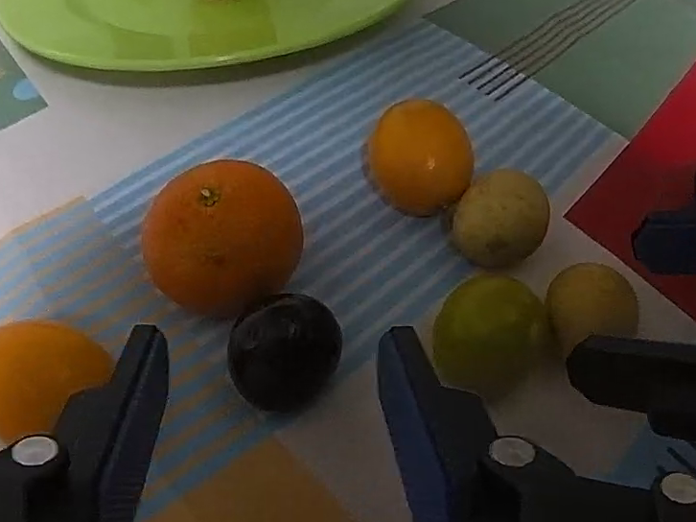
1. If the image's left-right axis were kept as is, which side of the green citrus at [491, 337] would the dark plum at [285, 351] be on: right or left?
left
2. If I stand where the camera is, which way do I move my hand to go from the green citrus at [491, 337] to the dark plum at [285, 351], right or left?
left
